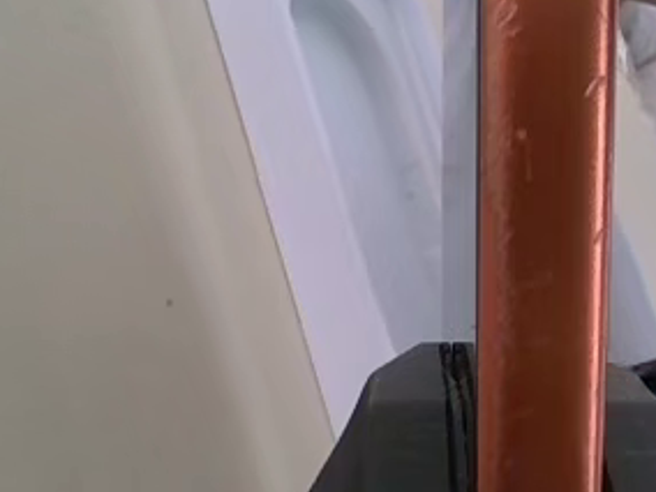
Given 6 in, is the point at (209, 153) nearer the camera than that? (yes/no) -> no
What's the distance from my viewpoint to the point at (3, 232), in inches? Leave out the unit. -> 6.2
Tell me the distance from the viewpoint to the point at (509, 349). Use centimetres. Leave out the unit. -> 6.2
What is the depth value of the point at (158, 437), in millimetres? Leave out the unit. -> 167
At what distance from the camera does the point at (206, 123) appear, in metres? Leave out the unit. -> 0.219
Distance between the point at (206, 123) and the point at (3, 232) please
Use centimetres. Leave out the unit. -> 7.2
